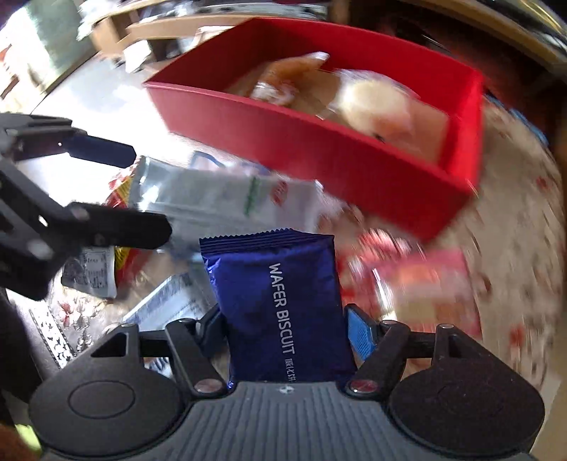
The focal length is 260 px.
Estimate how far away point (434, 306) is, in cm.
13.0
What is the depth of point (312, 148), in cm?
15.6
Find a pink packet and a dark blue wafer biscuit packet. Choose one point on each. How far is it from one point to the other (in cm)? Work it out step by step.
Pink packet: at (425, 280), depth ≈ 13.8 cm
Dark blue wafer biscuit packet: at (280, 294), depth ≈ 12.1 cm
Offset in the image plane ≈ 8.4 cm
Depth offset = 13.8 − 12.1 = 1.7 cm
Straight-line distance = √(offset in the image plane² + depth offset²) = √(8.4² + 1.7²) = 8.6 cm
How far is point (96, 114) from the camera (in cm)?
87.6
